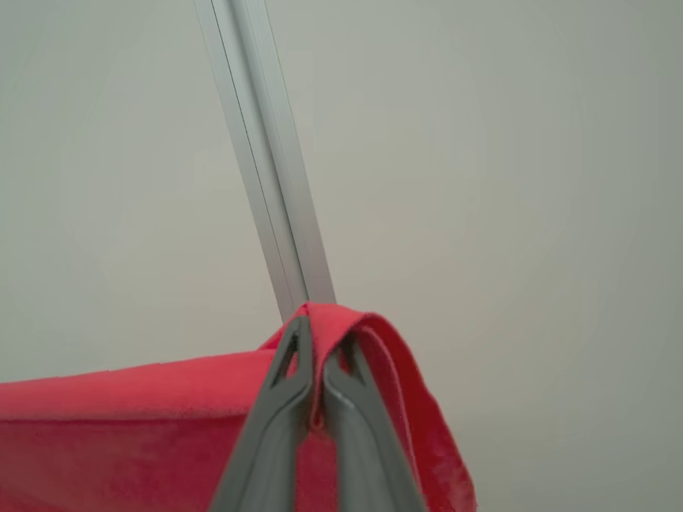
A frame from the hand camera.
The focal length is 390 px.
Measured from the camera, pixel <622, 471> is 37.6 cm away.
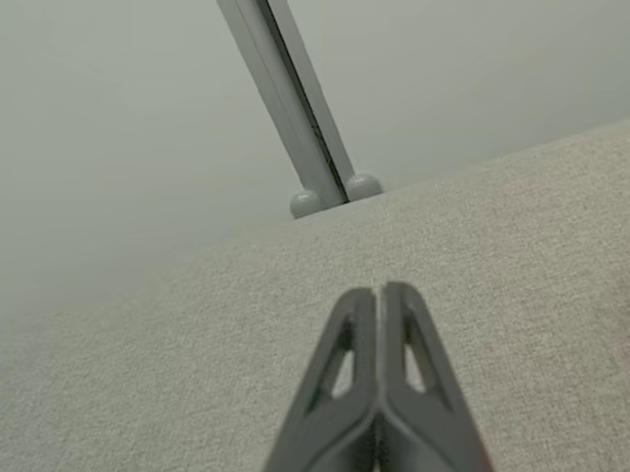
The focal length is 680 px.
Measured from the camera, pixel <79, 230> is 87.0 cm away.
